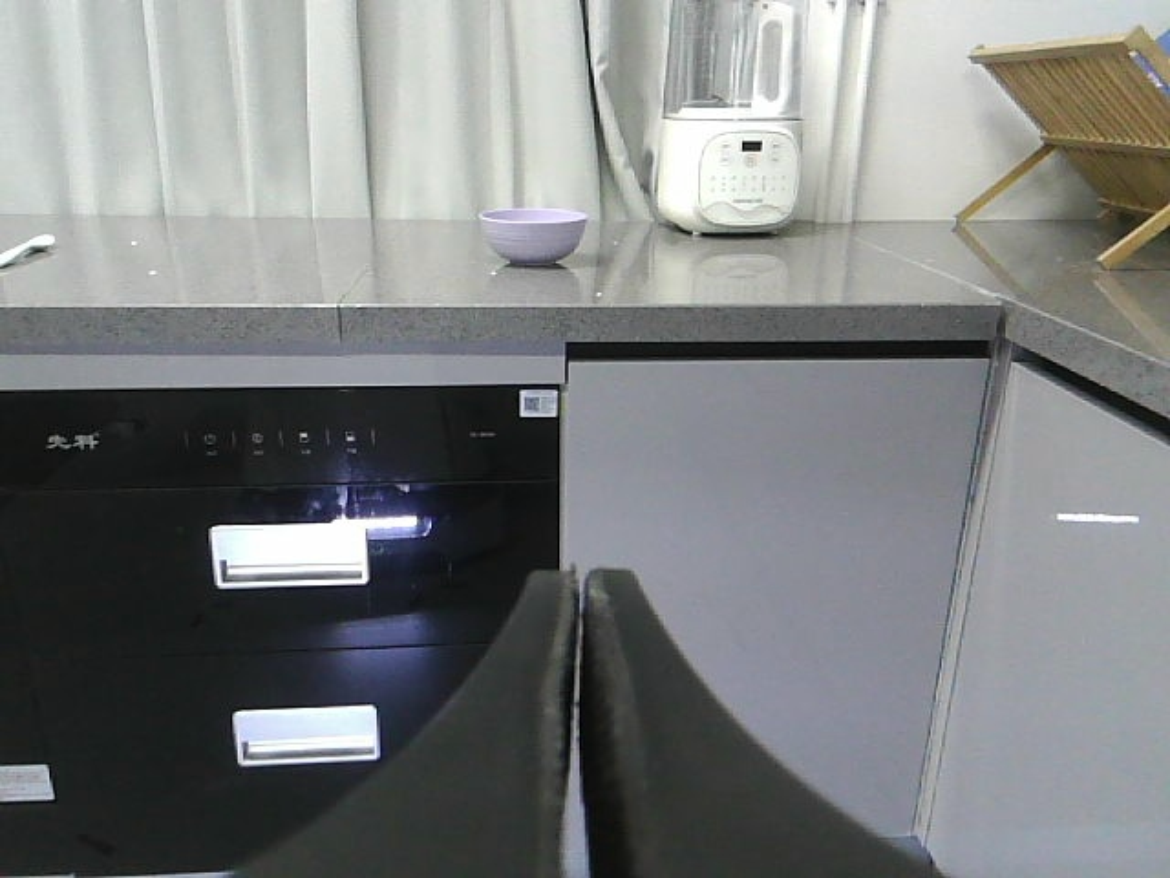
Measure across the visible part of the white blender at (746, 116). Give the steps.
Real size ≈ 20.1 cm
Endpoints: (665, 113), (800, 118)
Size in the image = √((800 − 665)² + (118 − 113)²) = 135 px
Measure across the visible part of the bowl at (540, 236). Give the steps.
Real size ≈ 11.5 cm
Endpoints: (485, 236), (580, 236)
Size in the image = 580 − 485 = 95 px
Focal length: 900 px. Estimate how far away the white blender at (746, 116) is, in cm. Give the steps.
Distance = focal length × real size / size in the image = 900 × 20.1 / 135 = 134.0 cm
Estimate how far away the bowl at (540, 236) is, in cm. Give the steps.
Distance = focal length × real size / size in the image = 900 × 11.5 / 95 = 108.9 cm
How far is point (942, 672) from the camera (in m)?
1.124
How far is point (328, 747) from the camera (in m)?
1.090
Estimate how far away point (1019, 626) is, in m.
0.963
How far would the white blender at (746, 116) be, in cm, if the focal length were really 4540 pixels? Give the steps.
Distance = focal length × real size / size in the image = 4540 × 20.1 / 135 = 676.0 cm
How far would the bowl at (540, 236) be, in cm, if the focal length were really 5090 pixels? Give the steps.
Distance = focal length × real size / size in the image = 5090 × 11.5 / 95 = 616.2 cm
